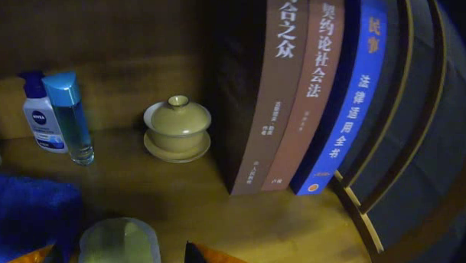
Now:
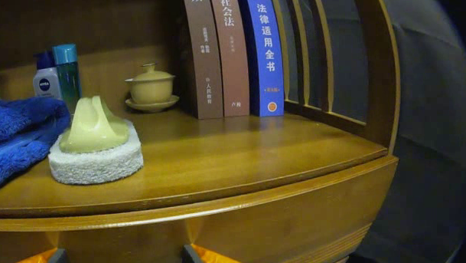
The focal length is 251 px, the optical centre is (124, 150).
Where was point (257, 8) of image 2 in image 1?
[359, 81]
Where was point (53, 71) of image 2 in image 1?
[48, 104]
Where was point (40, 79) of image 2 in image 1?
[33, 110]
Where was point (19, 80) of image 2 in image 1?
[4, 97]
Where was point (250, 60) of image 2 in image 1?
[315, 141]
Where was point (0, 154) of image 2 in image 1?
out of view
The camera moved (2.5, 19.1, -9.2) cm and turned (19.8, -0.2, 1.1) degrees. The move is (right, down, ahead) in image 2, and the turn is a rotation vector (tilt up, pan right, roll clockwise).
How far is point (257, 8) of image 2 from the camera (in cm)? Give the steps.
Same point in image 1: (359, 81)
Lens distortion: too large to triangulate
Estimated depth: about 24.2 cm
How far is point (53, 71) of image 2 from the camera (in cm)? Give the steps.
Same point in image 1: (48, 104)
Lens distortion: too large to triangulate
Estimated depth: about 39.2 cm
